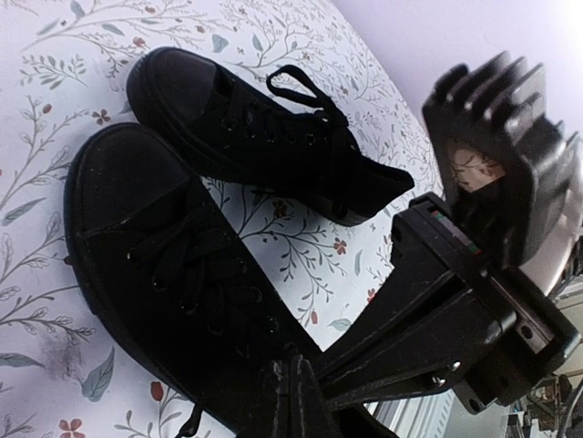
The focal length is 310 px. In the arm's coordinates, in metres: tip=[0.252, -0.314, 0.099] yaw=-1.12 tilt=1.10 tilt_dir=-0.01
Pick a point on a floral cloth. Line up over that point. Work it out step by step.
Floral cloth: pixel (69, 383)
Where the gripper would land: (209, 367)
Offset right in the picture ≈ -0.063 m
Offset up in the picture ≈ -0.020 m
Picture right, in the arm's axes = (cos(yaw), sin(yaw)) = (cos(-1.12), sin(-1.12)) = (0.436, -0.900)
Picture up, in the arm's axes = (-sin(yaw), cos(yaw)) = (0.900, 0.436)
Move = offset right * picture right + offset up * picture up = -0.063 * (0.436, -0.900) + (-0.020) * (0.900, 0.436) = (-0.045, 0.048) m
New position = tip + move = (0.252, -0.314) + (-0.045, 0.048) = (0.207, -0.266) m
Length of the move = sqrt((-0.045)^2 + 0.048^2) = 0.066 m
Lined up before moving (within 0.02 m)? 0.066 >= 0.02, so no
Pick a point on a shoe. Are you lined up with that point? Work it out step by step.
Shoe: pixel (230, 131)
Where the gripper would land: (209, 367)
Offset right in the picture ≈ -0.005 m (measured parallel to the ground, though from here the point appears right of the landing spot)
Offset up in the picture ≈ 0.137 m
Picture right, in the arm's axes = (cos(yaw), sin(yaw)) = (cos(-1.12), sin(-1.12)) = (0.436, -0.900)
Picture up, in the arm's axes = (-sin(yaw), cos(yaw)) = (0.900, 0.436)
Move = offset right * picture right + offset up * picture up = -0.005 * (0.436, -0.900) + 0.137 * (0.900, 0.436) = (0.121, 0.064) m
New position = tip + move = (0.252, -0.314) + (0.121, 0.064) = (0.373, -0.250) m
Length of the move = sqrt(0.121^2 + 0.064^2) = 0.137 m
Lined up (within 0.02 m)? 0.137 >= 0.02, so no
